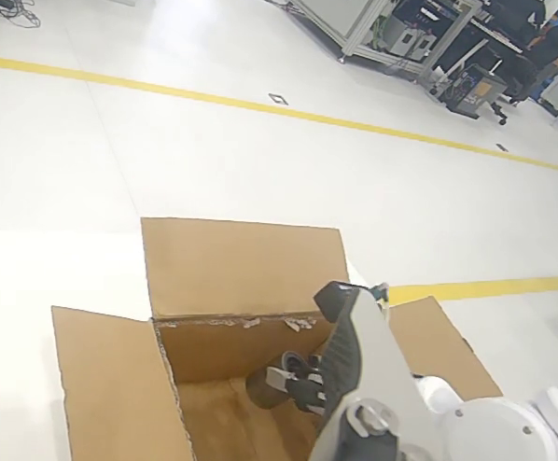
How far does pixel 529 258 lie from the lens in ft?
11.513

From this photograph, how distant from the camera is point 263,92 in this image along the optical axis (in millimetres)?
3236

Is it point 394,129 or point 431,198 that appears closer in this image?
point 431,198

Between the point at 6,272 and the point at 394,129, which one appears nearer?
the point at 6,272

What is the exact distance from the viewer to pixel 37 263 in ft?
1.989

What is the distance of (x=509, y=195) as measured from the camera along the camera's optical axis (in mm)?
4238

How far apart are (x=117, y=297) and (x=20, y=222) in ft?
3.207

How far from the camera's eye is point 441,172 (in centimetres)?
382.9

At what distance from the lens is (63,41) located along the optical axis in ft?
7.788

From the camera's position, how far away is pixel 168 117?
2.371 meters

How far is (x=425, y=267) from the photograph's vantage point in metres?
2.660

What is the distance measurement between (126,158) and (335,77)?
106.47 inches

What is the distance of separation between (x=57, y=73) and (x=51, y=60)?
0.128 m

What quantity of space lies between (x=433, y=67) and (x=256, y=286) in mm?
5323

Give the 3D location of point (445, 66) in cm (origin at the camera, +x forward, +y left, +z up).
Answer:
(536.6, -165.6, 166.9)

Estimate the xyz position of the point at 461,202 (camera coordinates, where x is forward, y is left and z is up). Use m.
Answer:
(3.595, -1.224, 0.178)

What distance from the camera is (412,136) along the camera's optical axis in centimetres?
409.2

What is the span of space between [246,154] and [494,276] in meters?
1.622

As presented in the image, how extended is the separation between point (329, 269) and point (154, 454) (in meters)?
0.367

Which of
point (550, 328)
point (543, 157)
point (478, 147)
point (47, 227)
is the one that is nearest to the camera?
point (47, 227)

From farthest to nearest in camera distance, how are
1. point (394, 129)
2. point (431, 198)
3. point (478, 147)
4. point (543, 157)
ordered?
point (543, 157) → point (478, 147) → point (394, 129) → point (431, 198)

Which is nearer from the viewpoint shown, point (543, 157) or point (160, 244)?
point (160, 244)

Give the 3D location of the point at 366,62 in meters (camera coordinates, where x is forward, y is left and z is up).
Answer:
(5.054, -0.837, 1.674)
